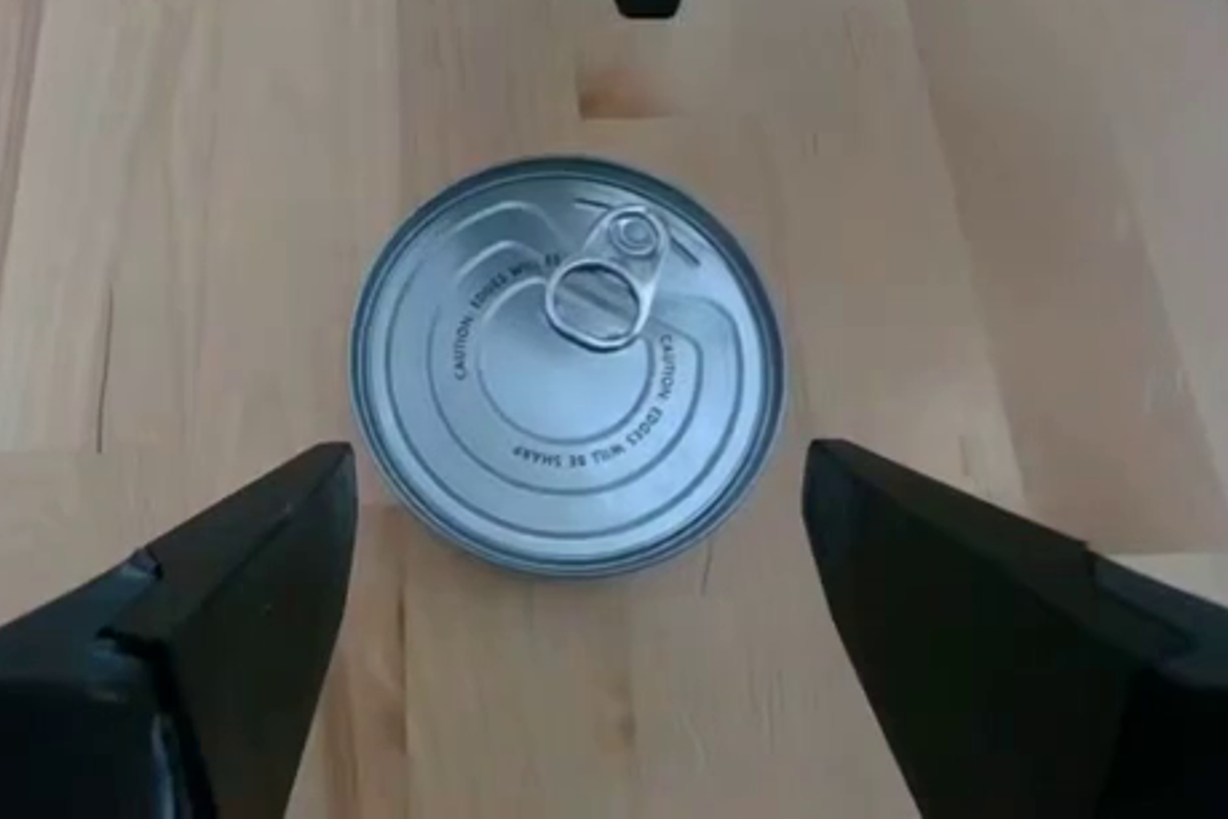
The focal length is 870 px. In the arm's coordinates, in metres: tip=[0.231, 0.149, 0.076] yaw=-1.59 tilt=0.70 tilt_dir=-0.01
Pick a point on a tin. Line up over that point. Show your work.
Tin: pixel (565, 365)
Where the gripper would land: (553, 539)
Error right in the picture ≈ 0.002 m
Error up in the picture ≈ 0.034 m
Picture right, in the arm's axes = (cos(yaw), sin(yaw)) = (cos(-1.59), sin(-1.59)) = (-0.019, -1.000)
Picture up, in the arm's axes = (-sin(yaw), cos(yaw)) = (1.000, -0.019)
Move = error right × picture right + error up × picture up = 0.002 × (-0.019, -1.000) + 0.034 × (1.000, -0.019) = (0.034, -0.003) m
Target = tip + move = (0.231, 0.149) + (0.034, -0.003) = (0.265, 0.146) m
Distance to move = √(0.034² + (-0.003)²) = 0.034 m
Already lined up (within 0.02 m)? 0.034 ≥ 0.02, so no
